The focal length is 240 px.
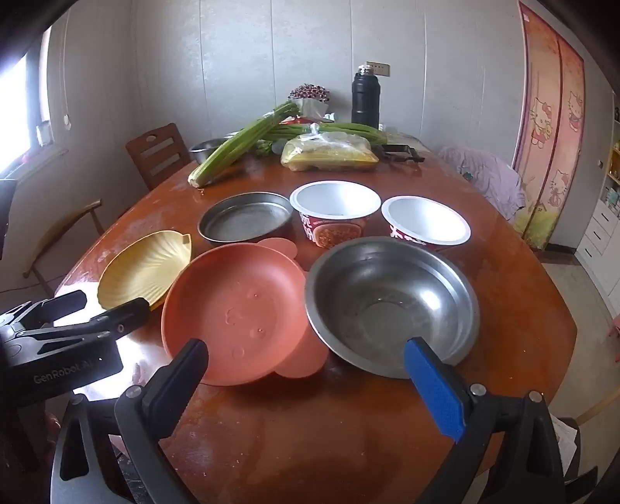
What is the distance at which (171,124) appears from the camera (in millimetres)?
1021

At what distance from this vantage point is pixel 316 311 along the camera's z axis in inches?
6.44

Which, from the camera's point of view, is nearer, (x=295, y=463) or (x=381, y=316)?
(x=295, y=463)

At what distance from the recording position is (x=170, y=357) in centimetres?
15.1

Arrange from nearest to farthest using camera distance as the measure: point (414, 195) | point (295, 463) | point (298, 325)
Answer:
point (295, 463), point (298, 325), point (414, 195)

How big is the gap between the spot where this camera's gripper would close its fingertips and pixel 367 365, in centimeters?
4.0

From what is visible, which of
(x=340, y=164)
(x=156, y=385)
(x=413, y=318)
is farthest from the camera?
(x=340, y=164)

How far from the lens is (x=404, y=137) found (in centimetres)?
86.0

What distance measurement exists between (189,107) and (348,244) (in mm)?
1387

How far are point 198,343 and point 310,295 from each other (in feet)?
0.311

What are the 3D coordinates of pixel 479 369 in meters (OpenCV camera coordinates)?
(0.153, 0.087, 0.157)

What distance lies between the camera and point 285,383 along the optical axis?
0.544 ft

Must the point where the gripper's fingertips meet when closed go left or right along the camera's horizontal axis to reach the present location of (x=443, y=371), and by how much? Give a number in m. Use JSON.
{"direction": "right", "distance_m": 0.052}

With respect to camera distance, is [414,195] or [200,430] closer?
[200,430]

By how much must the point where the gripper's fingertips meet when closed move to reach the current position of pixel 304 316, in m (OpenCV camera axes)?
(-0.003, -0.001, 0.052)

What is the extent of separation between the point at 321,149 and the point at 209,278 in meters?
0.377

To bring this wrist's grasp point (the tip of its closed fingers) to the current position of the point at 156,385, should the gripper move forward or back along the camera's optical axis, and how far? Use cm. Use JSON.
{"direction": "back", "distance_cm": 6.4}

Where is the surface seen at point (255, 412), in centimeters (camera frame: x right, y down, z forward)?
(-3.8, 10.3, 14.9)

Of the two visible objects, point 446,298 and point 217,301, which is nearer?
point 446,298

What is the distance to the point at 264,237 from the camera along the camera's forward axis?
276mm

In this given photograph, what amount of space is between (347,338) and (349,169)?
418 millimetres

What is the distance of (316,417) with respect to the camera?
146mm

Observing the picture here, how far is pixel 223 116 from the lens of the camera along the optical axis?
1.049 metres

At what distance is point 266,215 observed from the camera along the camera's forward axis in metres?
0.350

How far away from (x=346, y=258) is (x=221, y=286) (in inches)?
5.07

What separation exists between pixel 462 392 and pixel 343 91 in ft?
4.261

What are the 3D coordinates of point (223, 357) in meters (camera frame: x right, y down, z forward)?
(-0.069, 0.070, 0.177)
